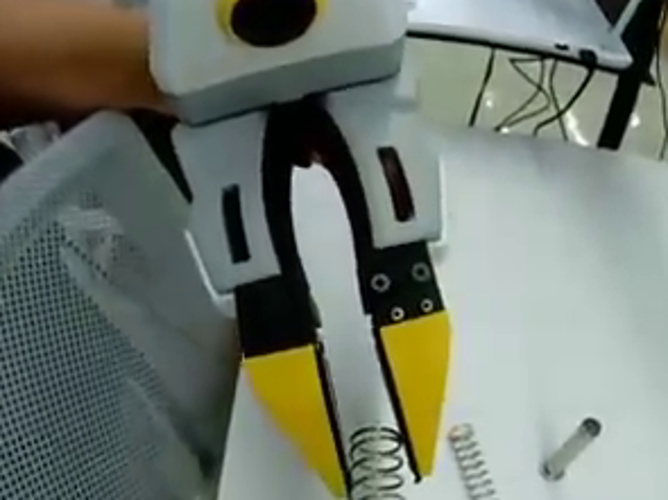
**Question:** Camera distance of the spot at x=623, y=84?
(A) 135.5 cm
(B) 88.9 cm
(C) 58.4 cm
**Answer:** C

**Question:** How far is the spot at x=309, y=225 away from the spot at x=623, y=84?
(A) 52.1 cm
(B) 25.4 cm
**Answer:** A

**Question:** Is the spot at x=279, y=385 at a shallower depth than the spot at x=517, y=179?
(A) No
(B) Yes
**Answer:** B

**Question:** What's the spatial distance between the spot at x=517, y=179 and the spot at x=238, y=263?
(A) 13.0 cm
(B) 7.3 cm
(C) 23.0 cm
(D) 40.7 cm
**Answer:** D

